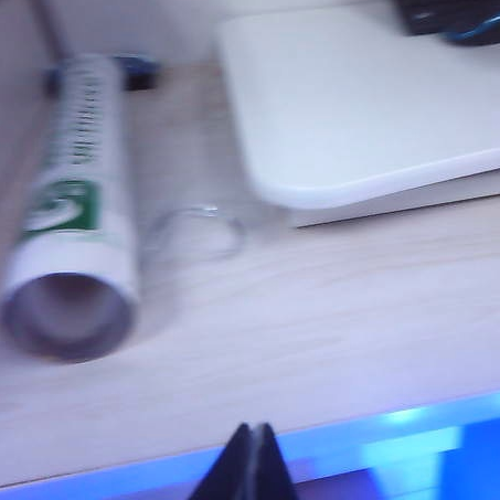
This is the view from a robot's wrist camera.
[request] tool tip to the tube at column 71, row 208, distance please
[reply] 10 inches
